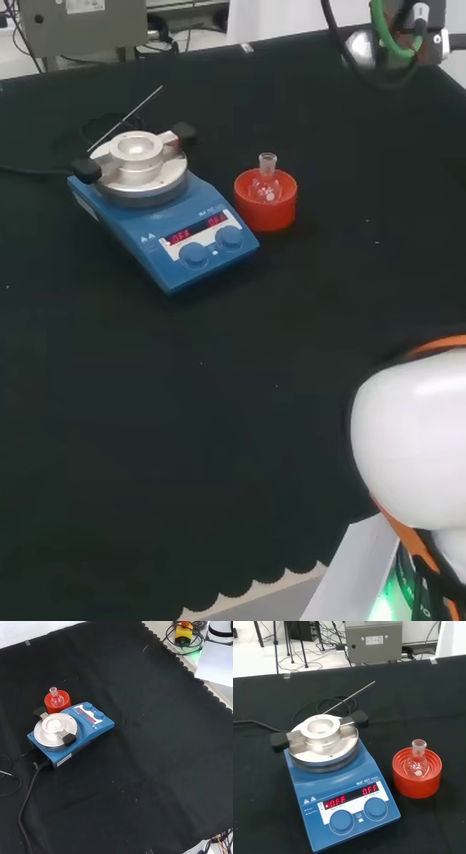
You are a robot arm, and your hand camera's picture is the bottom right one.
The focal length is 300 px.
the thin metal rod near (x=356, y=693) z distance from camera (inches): 35
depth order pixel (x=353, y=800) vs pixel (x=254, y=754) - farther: pixel (x=254, y=754)
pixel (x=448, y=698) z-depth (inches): 32
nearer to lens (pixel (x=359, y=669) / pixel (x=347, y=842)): pixel (x=347, y=842)
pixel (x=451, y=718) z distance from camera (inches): 29
